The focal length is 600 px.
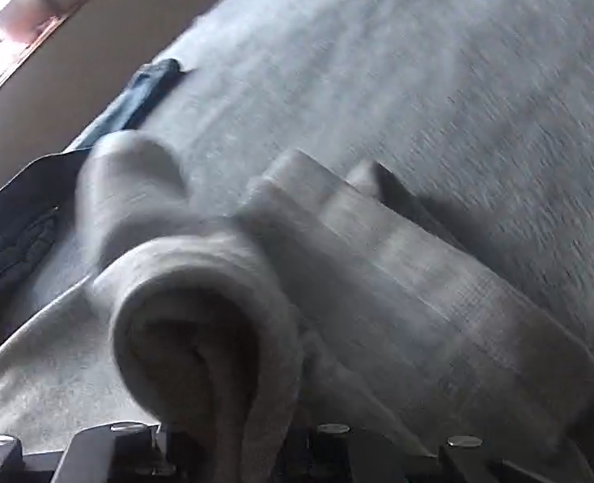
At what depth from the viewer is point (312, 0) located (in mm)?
553

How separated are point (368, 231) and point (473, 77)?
17.4 cm

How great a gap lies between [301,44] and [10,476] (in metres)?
0.468

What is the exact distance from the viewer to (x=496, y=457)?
0.266 feet

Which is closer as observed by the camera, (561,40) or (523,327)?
(523,327)

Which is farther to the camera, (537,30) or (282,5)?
(282,5)

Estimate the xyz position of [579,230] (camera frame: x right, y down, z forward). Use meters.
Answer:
(0.101, -0.004, 0.198)

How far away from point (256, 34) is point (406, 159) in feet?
1.170

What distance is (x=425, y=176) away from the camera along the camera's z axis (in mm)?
275

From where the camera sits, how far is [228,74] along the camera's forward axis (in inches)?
22.46

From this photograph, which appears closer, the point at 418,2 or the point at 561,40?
the point at 561,40

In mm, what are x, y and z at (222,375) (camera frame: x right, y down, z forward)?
(-12, 22, 96)

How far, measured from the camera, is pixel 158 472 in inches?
3.41

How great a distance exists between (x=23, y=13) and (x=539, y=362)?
1953mm

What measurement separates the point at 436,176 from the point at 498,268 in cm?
6.9

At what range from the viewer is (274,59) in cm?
51.0

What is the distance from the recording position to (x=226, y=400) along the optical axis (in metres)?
0.096

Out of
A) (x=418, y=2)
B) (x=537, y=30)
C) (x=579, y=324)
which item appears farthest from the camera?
(x=418, y=2)

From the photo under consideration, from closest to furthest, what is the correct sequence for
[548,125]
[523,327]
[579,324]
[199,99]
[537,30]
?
[523,327]
[579,324]
[548,125]
[537,30]
[199,99]

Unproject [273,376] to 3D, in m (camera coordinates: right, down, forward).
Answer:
(-0.004, 0.021, 0.095)

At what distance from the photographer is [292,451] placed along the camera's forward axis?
95mm

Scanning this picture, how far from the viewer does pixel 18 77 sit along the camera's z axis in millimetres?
1428
